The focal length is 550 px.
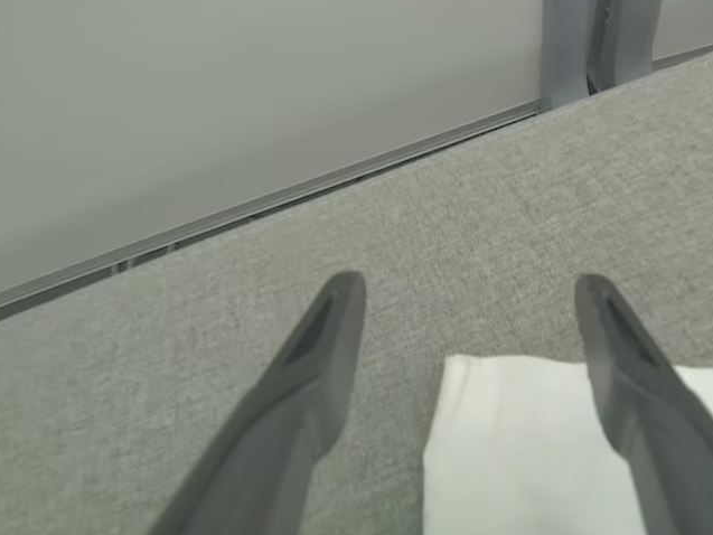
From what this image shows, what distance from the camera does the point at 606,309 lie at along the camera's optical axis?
3.40 inches

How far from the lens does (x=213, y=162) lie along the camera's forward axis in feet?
1.635

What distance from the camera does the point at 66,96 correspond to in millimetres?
423

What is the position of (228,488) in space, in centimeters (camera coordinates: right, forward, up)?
(-1.5, 7.0, -2.6)

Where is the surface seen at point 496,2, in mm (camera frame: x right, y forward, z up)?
(104, 398, 201)

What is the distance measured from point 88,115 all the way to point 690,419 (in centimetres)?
45.9

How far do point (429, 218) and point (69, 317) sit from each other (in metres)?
0.113

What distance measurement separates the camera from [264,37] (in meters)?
0.402

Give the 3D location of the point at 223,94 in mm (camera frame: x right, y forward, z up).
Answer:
(-97, 440, 130)

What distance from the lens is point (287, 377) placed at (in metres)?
0.084

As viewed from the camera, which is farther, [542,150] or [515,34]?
[515,34]

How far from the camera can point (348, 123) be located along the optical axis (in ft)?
1.581

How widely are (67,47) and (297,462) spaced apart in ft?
1.302

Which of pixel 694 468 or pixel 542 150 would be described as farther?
pixel 542 150

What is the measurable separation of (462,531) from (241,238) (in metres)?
0.112

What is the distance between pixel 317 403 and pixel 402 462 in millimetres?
52

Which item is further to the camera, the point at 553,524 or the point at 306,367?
the point at 553,524

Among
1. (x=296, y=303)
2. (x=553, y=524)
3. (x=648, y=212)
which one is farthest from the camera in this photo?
(x=296, y=303)

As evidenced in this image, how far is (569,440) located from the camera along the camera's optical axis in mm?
114

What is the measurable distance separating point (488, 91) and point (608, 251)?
37.1cm

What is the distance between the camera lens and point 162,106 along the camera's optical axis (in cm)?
44.2

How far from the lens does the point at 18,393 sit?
0.573 feet

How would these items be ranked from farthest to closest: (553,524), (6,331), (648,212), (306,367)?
(6,331), (648,212), (553,524), (306,367)
